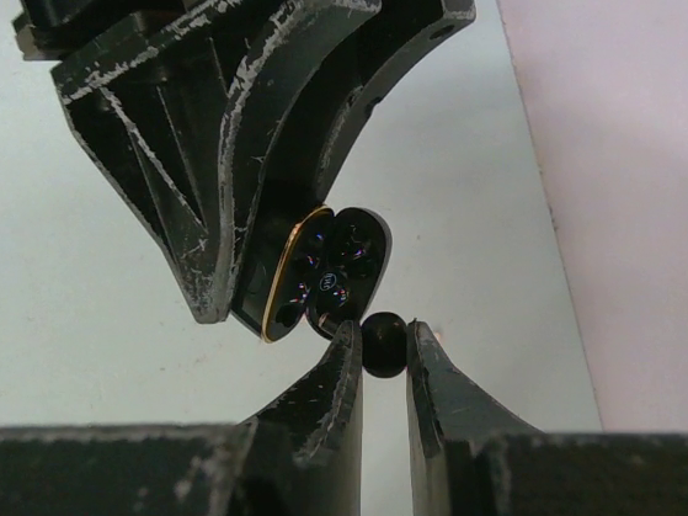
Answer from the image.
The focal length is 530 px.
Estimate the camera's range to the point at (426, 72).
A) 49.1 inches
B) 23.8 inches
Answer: B
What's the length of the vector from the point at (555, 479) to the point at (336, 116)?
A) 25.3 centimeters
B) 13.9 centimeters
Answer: B
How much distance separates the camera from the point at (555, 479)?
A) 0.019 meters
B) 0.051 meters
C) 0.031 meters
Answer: C
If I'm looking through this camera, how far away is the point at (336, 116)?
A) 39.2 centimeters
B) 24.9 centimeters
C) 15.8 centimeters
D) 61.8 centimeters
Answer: C
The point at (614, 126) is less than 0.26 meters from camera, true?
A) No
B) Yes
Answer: A
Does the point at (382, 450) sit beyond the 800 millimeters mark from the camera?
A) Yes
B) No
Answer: B
